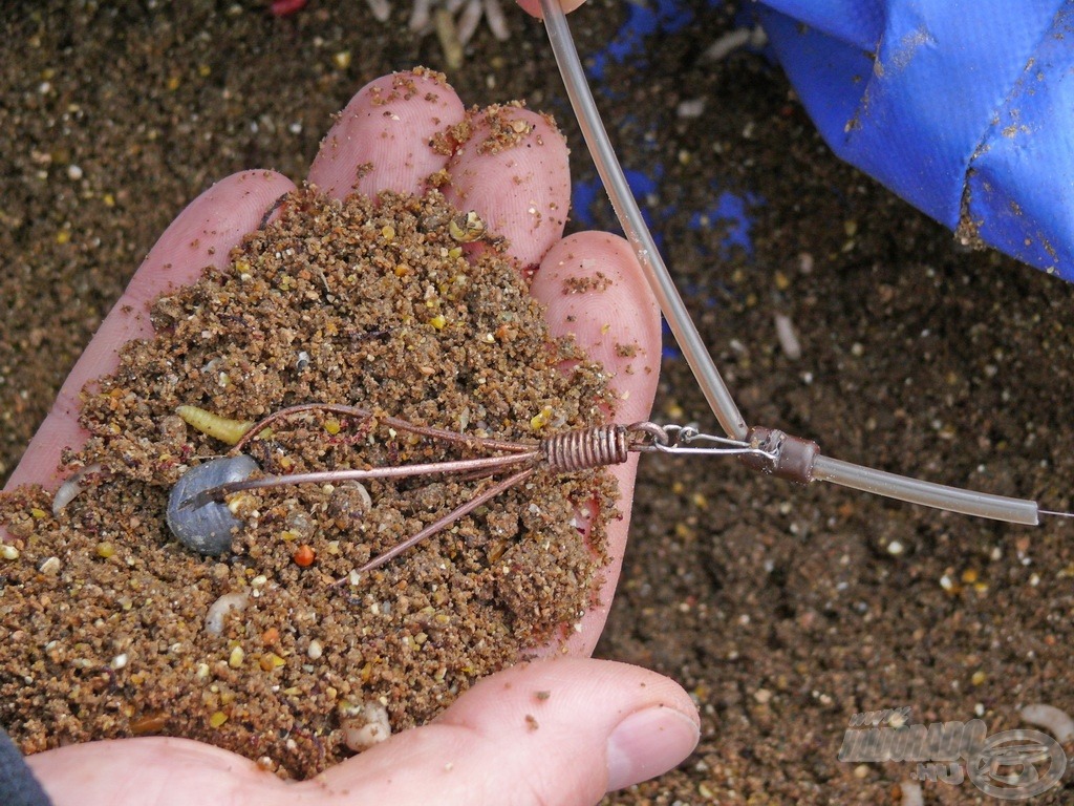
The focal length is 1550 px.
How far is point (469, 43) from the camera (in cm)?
30.5
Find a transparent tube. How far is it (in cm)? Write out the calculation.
Pixel: (927, 492)
Edge pixels: (813, 466), (1036, 516)
Apparent size = sqrt((1036 - 813)^2 + (516 - 466)^2) = 229 px
True size ≈ 3.5 cm
Distance = focal length * true size / apparent size = 1550 * 3.5 / 229 = 23.7 cm
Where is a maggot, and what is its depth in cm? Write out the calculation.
Pixel: (215, 423)
Edge pixels: (175, 410), (244, 433)
Apparent size = sqrt((244 - 175)^2 + (433 - 410)^2) = 73 px
True size ≈ 1.1 cm
Distance = focal length * true size / apparent size = 1550 * 1.1 / 73 = 23.4 cm
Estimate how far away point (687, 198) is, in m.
0.303
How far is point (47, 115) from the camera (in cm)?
29.6
